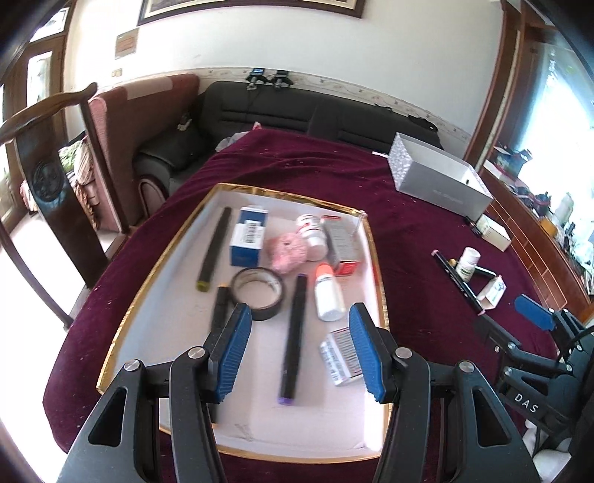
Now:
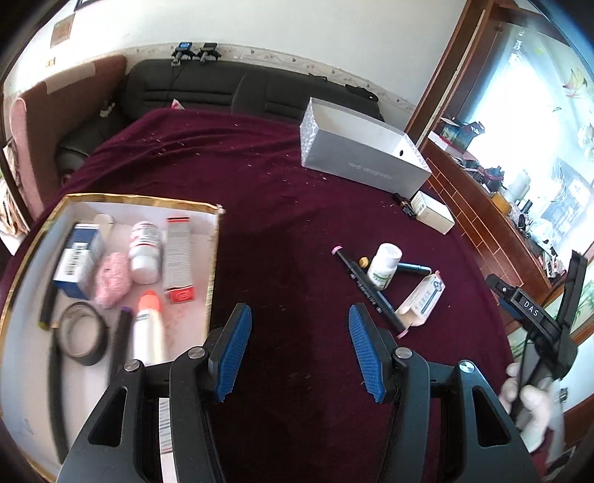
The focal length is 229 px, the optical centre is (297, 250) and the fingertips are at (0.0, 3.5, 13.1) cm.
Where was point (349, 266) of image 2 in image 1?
[444, 263]
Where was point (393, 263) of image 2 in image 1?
[475, 261]
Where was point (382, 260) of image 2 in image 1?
[467, 258]
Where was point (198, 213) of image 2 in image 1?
[345, 214]
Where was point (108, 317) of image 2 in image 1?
[284, 281]
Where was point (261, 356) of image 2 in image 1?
[401, 317]
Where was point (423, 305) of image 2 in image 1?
[493, 296]
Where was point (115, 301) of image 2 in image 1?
[292, 268]
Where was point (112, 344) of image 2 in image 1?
[291, 302]
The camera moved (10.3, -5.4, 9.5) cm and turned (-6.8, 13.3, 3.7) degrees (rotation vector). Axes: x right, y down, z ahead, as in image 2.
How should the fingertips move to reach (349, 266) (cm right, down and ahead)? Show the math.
Same point in image 1: (444, 263)
Lens distortion: large, but it has little effect on this depth
With the camera's turn undone = (444, 263) rotated by (6.8, -13.3, -3.7) degrees = (378, 229)
Shift in y = 229 - 266 = -37 px
Pixels from centre = 229 - 250 = -21 px
Depth = (focal length · move down - pixels from centre · move ahead) / shift = (229 · (-5.4) - (-21) · 9.5) / (-37) = (-1236.6 - (-199.5)) / (-37) = -1037.1 / (-37) = 28.0 cm
Right of the camera = (x - centre x) · depth / focal length = (349 - 297) · 28.0 / 229 = 6.4 cm
Down from the camera = (y - centre y) · depth / focal length = (266 - 250) · 28.0 / 229 = 2.0 cm
Offset = (right, down, depth) - fingertips = (6.4, 2.0, 28.0) - (0.0, 3.5, 13.1) = (6.4, -1.5, 14.9) cm
Between the fingers? no
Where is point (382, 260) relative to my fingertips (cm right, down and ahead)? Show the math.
Same point in image 1: (467, 258)
Lens distortion: large, but it has little effect on this depth
With the camera's turn undone = (467, 258) rotated by (6.8, -13.3, -3.7) degrees = (396, 223)
Shift in y = 223 - 260 = -37 px
Pixels from centre = 223 - 250 = -27 px
Depth = (focal length · move down - pixels from centre · move ahead) / shift = (229 · (-5.4) - (-27) · 9.5) / (-37) = (-1236.6 - (-256.5)) / (-37) = -980.1 / (-37) = 26.5 cm
Right of the camera ≈ 10.4 cm
Down from the camera ≈ 1.2 cm
Offset = (right, down, depth) - fingertips = (10.4, 1.2, 26.5) - (0.0, 3.5, 13.1) = (10.4, -2.3, 13.4) cm
Between the fingers? no
